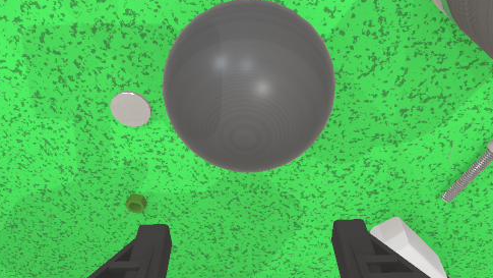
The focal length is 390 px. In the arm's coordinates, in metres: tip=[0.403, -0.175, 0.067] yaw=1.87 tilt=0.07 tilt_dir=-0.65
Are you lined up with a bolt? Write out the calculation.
Bolt: pixel (476, 169)
Going straight down, the gripper lands at: (253, 168)
Gap right in the image ≈ 0.102 m
Gap up in the image ≈ -0.044 m
Image right, in the arm's axes = (cos(yaw), sin(yaw)) = (cos(1.87), sin(1.87)) = (-0.295, 0.956)
Image up, in the arm's axes = (-sin(yaw), cos(yaw)) = (-0.956, -0.295)
Move = gap right × image right + gap up × image up = 0.102 × (-0.295, 0.956) + (-0.044) × (-0.956, -0.295) = (0.012, 0.110) m
Goal = tip + move = (0.403, -0.175) + (0.012, 0.110) = (0.415, -0.065) m
Distance to move = √(0.012² + 0.110²) = 0.111 m
Lined up (within 0.02 m)? 0.111 ≥ 0.02, so no
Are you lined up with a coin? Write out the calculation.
Coin: pixel (130, 108)
Going straight down, the gripper lands at: (253, 168)
Gap right in the image ≈ -0.057 m
Gap up in the image ≈ -0.012 m, after correcting for the viewing angle (in raw pixels, the point is above the landing spot)
Image right, in the arm's axes = (cos(yaw), sin(yaw)) = (cos(1.87), sin(1.87)) = (-0.295, 0.956)
Image up, in the arm's axes = (-sin(yaw), cos(yaw)) = (-0.956, -0.295)
Move = gap right × image right + gap up × image up = -0.057 × (-0.295, 0.956) + (-0.012) × (-0.956, -0.295) = (0.028, -0.051) m
Goal = tip + move = (0.403, -0.175) + (0.028, -0.051) = (0.431, -0.226) m
Distance to move = √(0.028² + (-0.051)²) = 0.058 m
Lined up (within 0.02 m)? 0.058 ≥ 0.02, so no
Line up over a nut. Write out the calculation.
Nut: pixel (134, 206)
Going straight down, the gripper lands at: (253, 168)
Gap right in the image ≈ -0.069 m
Gap up in the image ≈ -0.076 m
Image right, in the arm's axes = (cos(yaw), sin(yaw)) = (cos(1.87), sin(1.87)) = (-0.295, 0.956)
Image up, in the arm's axes = (-sin(yaw), cos(yaw)) = (-0.956, -0.295)
Move = gap right × image right + gap up × image up = -0.069 × (-0.295, 0.956) + (-0.076) × (-0.956, -0.295) = (0.093, -0.044) m
Goal = tip + move = (0.403, -0.175) + (0.093, -0.044) = (0.496, -0.219) m
Distance to move = √(0.093² + (-0.044)²) = 0.103 m
Lined up before the move (within 0.02 m)? 0.103 ≥ 0.02, so no
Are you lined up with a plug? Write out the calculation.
Plug: pixel (413, 249)
Going straight down, the gripper lands at: (253, 168)
Gap right in the image ≈ 0.078 m
Gap up in the image ≈ -0.086 m
Image right, in the arm's axes = (cos(yaw), sin(yaw)) = (cos(1.87), sin(1.87)) = (-0.295, 0.956)
Image up, in the arm's axes = (-sin(yaw), cos(yaw)) = (-0.956, -0.295)
Move = gap right × image right + gap up × image up = 0.078 × (-0.295, 0.956) + (-0.086) × (-0.956, -0.295) = (0.059, 0.100) m
Goal = tip + move = (0.403, -0.175) + (0.059, 0.100) = (0.462, -0.075) m
Distance to move = √(0.059² + 0.100²) = 0.116 m
Lined up (within 0.02 m)? 0.116 ≥ 0.02, so no
